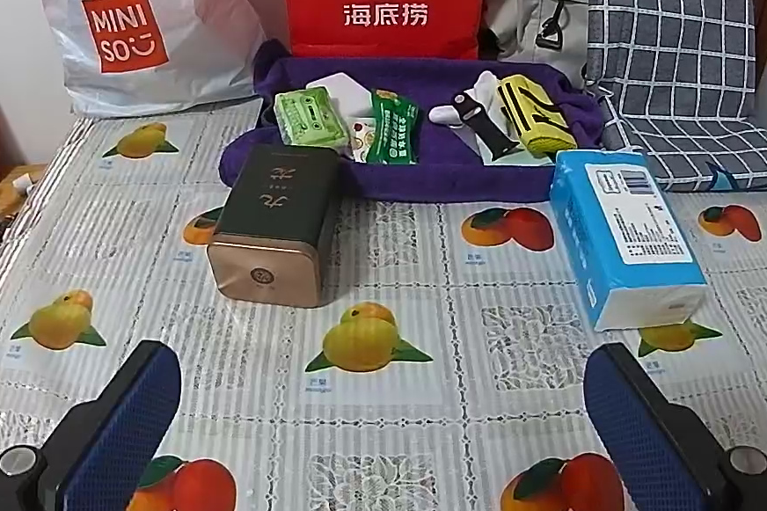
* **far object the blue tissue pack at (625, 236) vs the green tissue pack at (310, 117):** green tissue pack
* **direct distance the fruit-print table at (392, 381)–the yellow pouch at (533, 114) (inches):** 11.6
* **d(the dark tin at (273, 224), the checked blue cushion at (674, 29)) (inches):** 20.2
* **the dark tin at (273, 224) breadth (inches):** 3.3
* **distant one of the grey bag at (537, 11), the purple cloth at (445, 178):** grey bag
